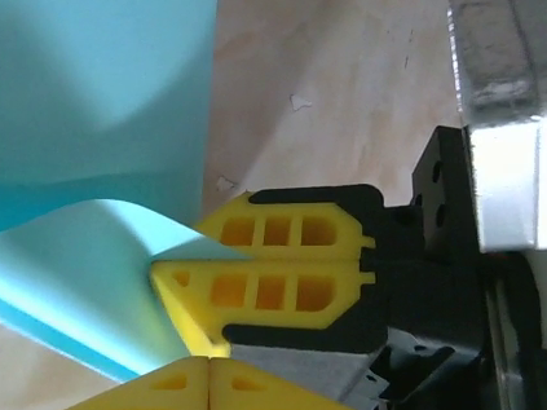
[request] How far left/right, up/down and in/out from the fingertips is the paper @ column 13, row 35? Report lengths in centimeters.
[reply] Left: 4.3 centimeters / up: 5.5 centimeters / forward: 4.6 centimeters
